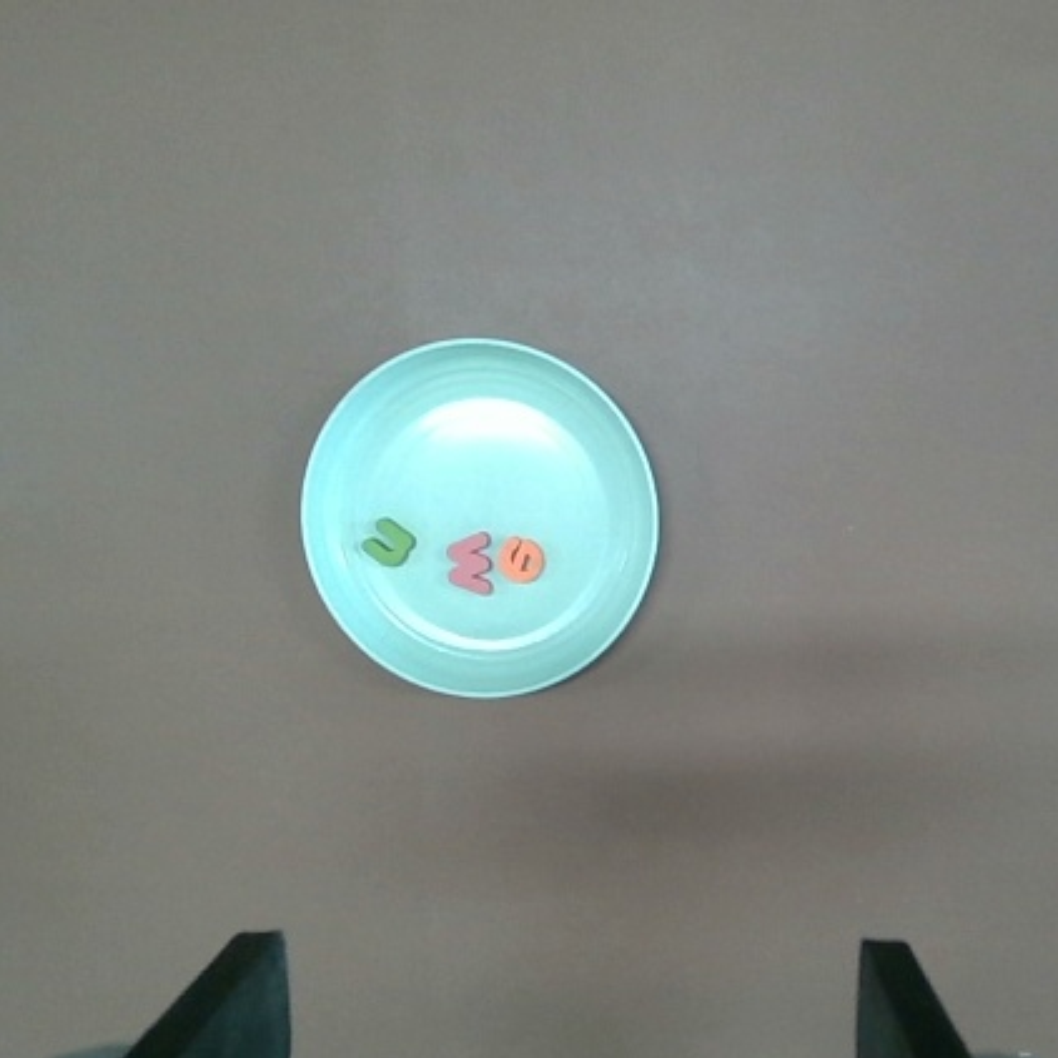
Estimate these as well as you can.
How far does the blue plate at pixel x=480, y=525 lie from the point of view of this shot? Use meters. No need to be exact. Roughly 0.56m from the viewpoint.
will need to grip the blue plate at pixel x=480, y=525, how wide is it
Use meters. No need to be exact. 0.20m, roughly.
